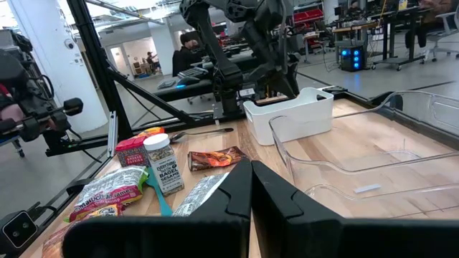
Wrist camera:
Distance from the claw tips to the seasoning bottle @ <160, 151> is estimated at 13 inches.
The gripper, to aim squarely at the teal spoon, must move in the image down.
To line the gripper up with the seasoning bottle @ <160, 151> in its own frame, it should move 5 inches to the left and 5 inches down.
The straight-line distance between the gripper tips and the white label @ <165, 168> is 13 inches.
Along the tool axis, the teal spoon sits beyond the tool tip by 12 inches.
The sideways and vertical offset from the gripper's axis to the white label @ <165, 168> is 5 inches to the left and 6 inches down.
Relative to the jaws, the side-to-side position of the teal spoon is 7 inches to the left.
